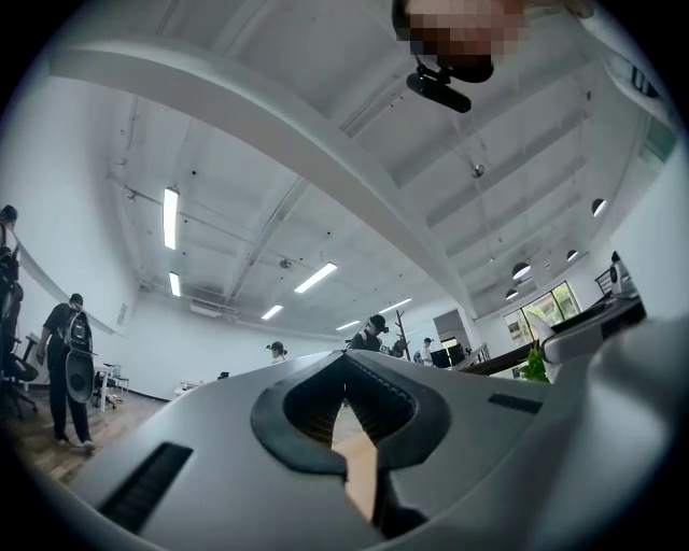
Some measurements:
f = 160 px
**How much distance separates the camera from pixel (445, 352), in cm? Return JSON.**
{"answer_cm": 333.1}

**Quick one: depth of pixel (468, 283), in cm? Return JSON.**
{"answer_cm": 557.2}

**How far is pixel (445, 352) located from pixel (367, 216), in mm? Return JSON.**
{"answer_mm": 3885}

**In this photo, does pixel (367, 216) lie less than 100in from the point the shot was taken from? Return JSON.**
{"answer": true}

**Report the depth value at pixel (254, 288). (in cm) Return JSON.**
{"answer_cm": 469.2}

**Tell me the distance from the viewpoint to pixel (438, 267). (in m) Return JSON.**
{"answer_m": 2.038}

